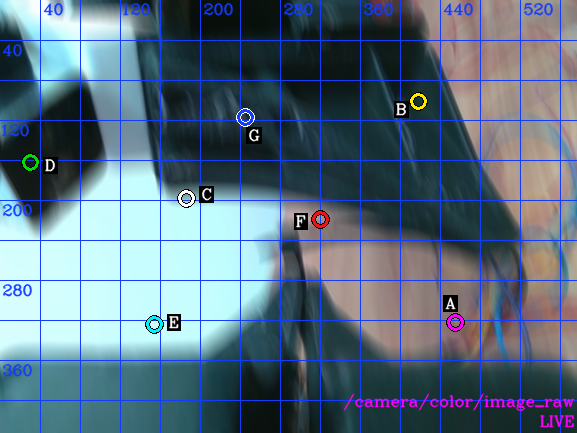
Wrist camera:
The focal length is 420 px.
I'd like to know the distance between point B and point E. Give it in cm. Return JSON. {"answer_cm": 55.3}
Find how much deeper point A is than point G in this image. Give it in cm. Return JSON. {"answer_cm": 15.6}
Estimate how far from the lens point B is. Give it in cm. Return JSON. {"answer_cm": 15.5}
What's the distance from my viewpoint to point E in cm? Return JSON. {"answer_cm": 61.0}
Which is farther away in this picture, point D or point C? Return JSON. {"answer": "point C"}
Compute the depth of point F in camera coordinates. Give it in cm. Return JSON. {"answer_cm": 58.7}
